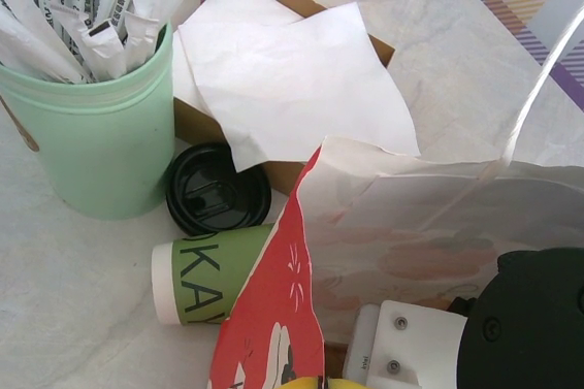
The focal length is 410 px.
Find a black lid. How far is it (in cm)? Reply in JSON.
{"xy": [212, 198], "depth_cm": 36.0}
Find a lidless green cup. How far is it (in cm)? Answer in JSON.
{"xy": [99, 136], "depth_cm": 25.5}
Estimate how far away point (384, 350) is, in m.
0.174
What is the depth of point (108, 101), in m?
0.232
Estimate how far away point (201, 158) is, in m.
0.356
